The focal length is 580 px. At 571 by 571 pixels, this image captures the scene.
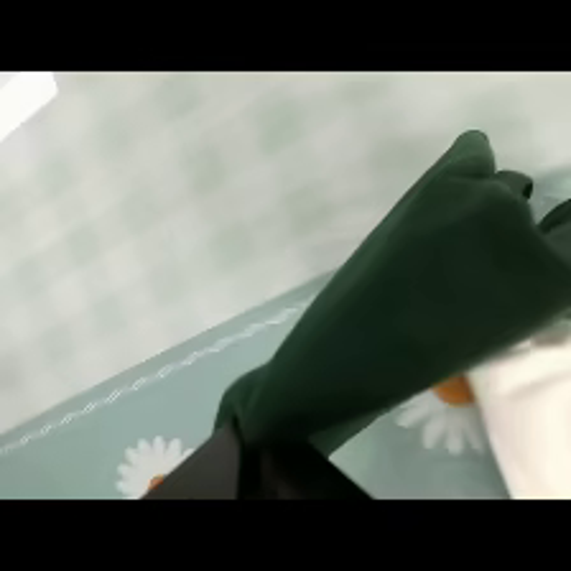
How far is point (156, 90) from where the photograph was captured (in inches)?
22.96

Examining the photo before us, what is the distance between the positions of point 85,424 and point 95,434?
1.7cm

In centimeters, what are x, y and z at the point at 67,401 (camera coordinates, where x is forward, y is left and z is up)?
(66.7, 20.6, -9.6)

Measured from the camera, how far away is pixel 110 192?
616 millimetres

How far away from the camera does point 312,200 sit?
53.2 cm

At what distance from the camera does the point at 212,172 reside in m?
0.569

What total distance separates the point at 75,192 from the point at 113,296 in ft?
0.397

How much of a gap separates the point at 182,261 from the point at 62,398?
22.3 cm

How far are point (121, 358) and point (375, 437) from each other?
0.281 m

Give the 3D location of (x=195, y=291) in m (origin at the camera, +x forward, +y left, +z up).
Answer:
(0.589, 0.053, 0.026)

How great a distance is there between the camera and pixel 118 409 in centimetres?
64.1

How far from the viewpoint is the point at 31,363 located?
680 mm

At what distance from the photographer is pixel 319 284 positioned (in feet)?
1.760

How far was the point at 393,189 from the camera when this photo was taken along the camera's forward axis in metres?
0.501

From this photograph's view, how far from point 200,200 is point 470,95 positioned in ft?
0.844

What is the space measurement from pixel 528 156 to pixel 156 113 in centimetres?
34.6

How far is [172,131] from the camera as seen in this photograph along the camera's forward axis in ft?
1.912

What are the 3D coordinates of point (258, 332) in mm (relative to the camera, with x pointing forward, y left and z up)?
(565, -10, -15)
